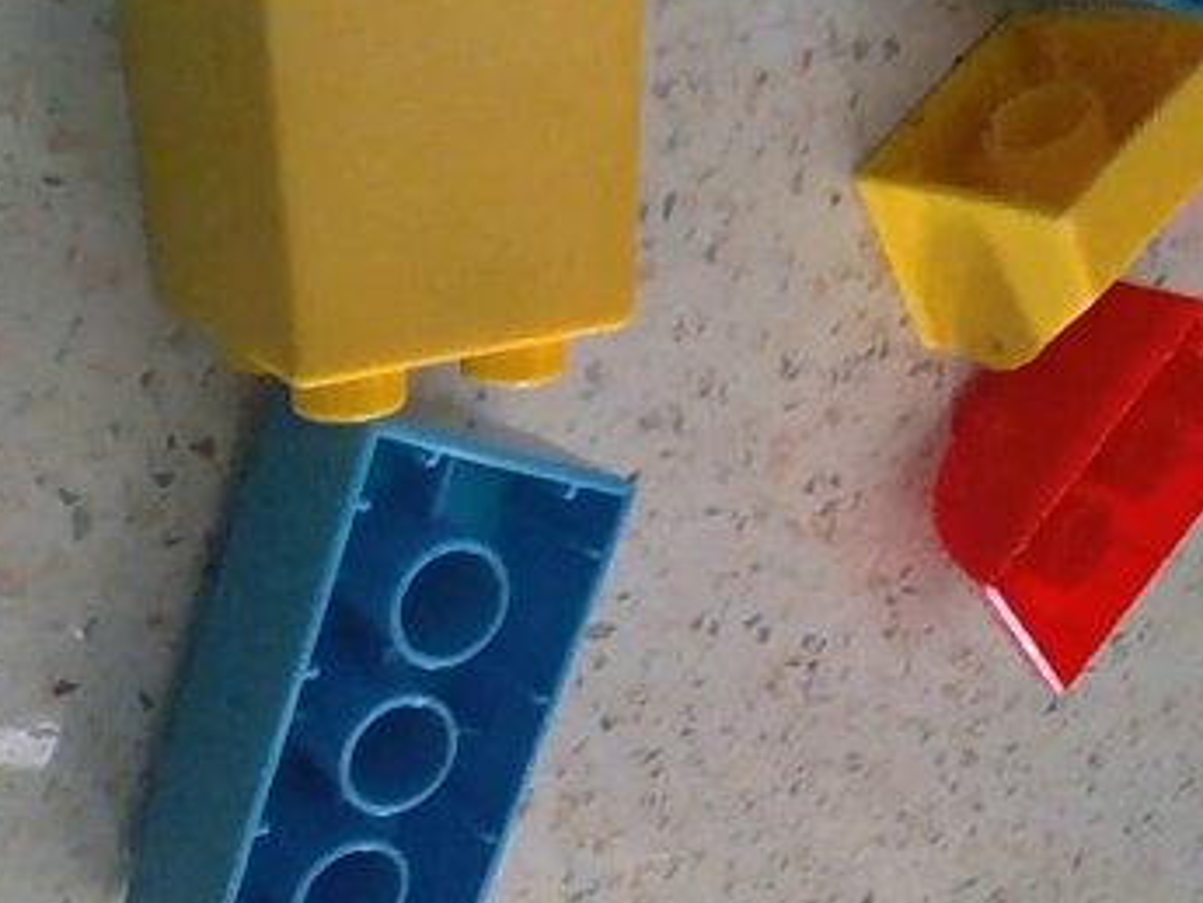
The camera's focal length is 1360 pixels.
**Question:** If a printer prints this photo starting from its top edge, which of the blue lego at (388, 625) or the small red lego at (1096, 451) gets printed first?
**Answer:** The small red lego.

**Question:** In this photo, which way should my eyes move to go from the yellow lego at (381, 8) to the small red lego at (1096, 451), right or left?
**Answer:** Right.

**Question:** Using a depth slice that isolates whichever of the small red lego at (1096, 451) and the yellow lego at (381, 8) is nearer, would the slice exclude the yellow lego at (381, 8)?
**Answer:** No.

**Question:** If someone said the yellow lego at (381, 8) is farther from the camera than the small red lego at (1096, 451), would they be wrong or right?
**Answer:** Wrong.

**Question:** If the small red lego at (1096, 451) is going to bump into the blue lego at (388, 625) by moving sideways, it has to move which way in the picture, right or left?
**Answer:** Left.

